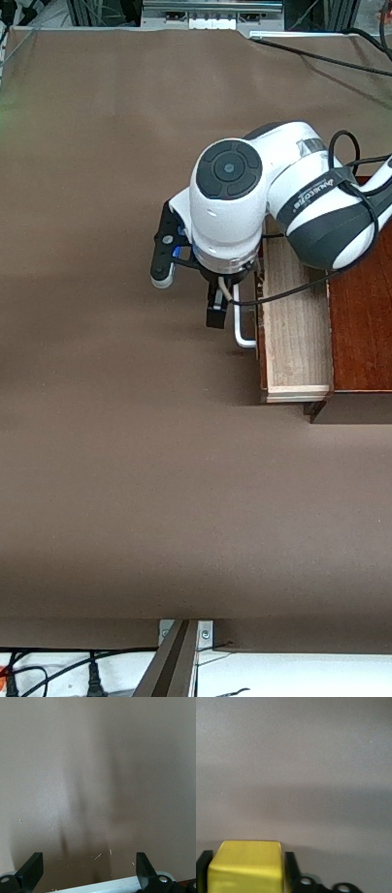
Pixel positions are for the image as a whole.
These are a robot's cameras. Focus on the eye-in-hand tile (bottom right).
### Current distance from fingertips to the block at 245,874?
Looks like 1.2 in.

